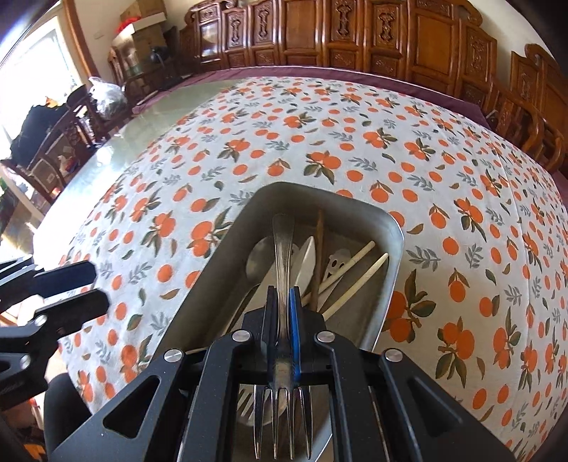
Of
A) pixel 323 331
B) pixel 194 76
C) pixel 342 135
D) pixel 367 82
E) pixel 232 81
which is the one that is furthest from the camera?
pixel 194 76

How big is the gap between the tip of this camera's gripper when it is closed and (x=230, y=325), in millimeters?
74

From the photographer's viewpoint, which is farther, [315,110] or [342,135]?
[315,110]

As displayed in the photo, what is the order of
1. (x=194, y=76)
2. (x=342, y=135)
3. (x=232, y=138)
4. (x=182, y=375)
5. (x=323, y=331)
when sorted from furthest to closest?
(x=194, y=76)
(x=232, y=138)
(x=342, y=135)
(x=323, y=331)
(x=182, y=375)

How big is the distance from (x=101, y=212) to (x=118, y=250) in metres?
0.133

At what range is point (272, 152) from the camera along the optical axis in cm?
29.1

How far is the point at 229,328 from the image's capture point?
17.3 centimetres

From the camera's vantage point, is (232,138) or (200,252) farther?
(232,138)

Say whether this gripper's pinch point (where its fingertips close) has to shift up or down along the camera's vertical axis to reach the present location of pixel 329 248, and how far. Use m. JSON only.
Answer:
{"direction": "up", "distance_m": 0.029}

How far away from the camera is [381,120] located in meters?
0.317

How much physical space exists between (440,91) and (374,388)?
123.3cm

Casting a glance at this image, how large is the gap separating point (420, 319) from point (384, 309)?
0.070m

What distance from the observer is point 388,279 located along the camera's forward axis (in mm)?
147

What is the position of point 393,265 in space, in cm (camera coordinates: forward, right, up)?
(14.2, 7.9, -1.8)

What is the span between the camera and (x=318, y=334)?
0.080 metres

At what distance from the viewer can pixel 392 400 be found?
0.048 m

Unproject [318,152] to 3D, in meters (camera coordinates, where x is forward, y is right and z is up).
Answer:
(0.280, 0.049, 0.120)

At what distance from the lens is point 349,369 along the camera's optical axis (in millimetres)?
61

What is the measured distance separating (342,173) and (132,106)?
5.524ft

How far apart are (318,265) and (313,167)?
0.146 metres

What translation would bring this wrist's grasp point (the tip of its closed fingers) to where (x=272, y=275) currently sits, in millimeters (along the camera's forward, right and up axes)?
(45, -10, 8)

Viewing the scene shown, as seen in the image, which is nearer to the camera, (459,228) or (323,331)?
(323,331)

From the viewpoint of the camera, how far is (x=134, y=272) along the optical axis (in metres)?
0.215

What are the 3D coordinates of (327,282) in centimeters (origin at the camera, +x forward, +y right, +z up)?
(16.9, 3.5, -3.4)

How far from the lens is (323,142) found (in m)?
0.292

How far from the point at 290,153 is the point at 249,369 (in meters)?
0.275

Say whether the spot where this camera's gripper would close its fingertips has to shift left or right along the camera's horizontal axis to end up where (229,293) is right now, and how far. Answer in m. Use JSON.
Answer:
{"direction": "left", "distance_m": 0.048}
